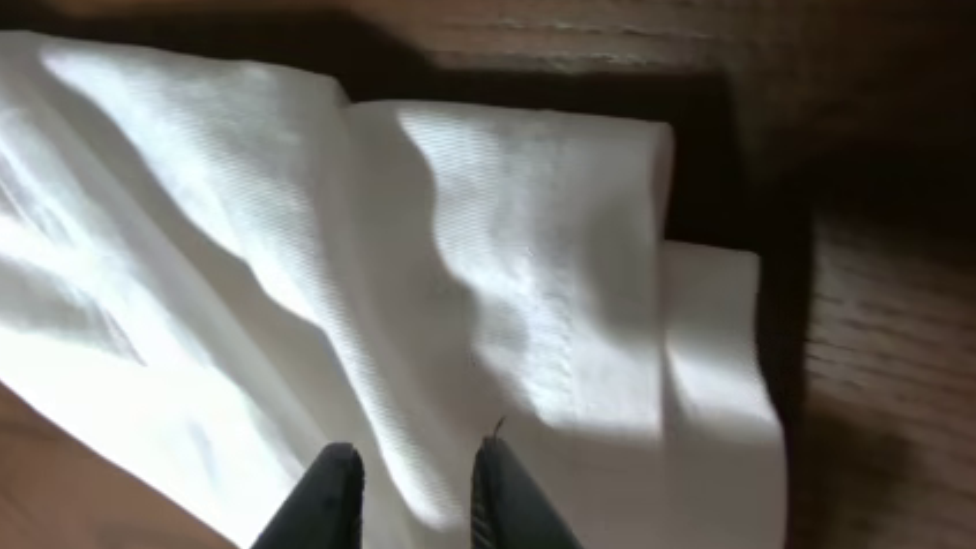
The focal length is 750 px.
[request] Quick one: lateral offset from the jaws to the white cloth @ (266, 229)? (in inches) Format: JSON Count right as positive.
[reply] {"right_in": -1.1}
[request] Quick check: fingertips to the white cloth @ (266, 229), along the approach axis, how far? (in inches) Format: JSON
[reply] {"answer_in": 2.0}
